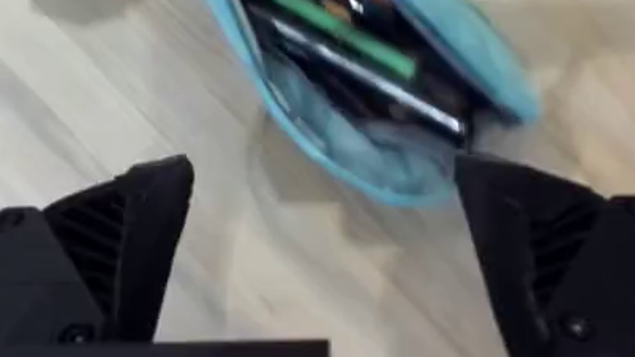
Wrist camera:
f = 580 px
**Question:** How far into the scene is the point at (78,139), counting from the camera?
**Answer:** 39.8 centimeters

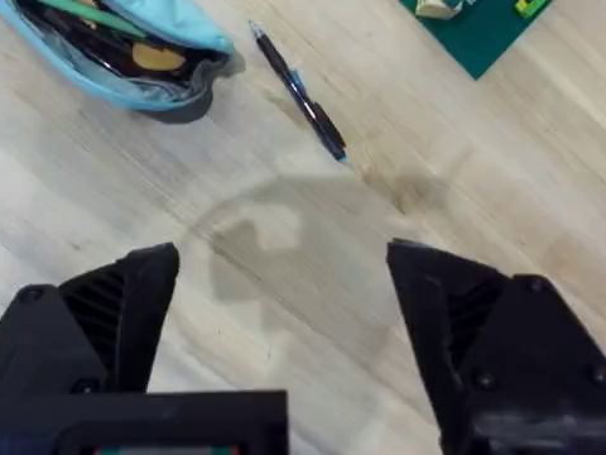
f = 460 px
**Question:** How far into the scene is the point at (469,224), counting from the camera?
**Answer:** 44.0 centimeters

